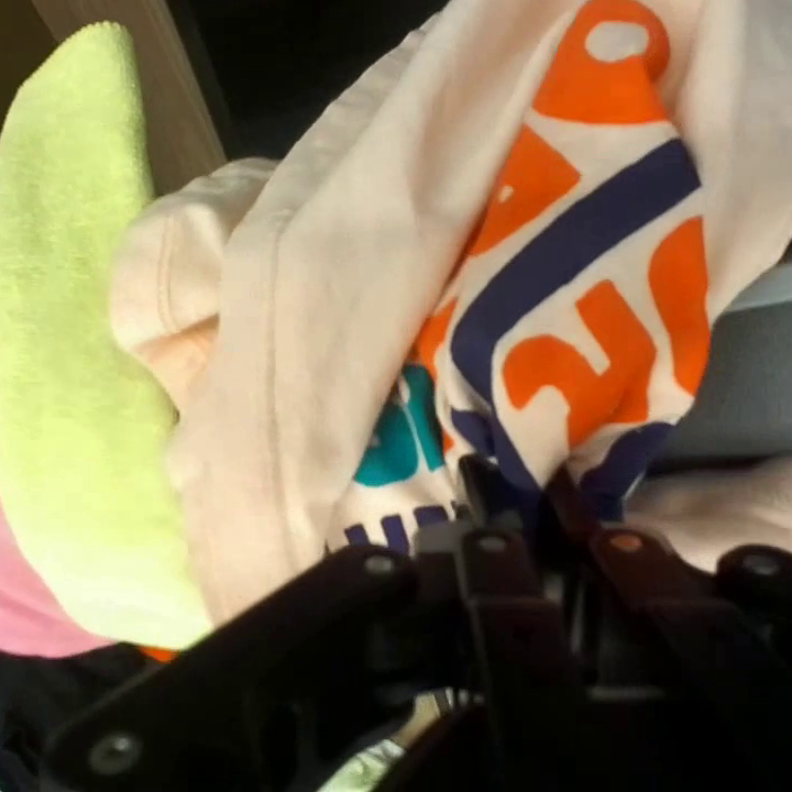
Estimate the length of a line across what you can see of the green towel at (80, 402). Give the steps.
Physical size ≈ 20.4 cm
Endpoints: (38, 69), (111, 637)
Size in the image = sqrt((111 - 38)^2 + (637 - 69)^2) = 573 px
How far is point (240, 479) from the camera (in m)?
0.190
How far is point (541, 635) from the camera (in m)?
0.097
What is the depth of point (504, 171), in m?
0.174
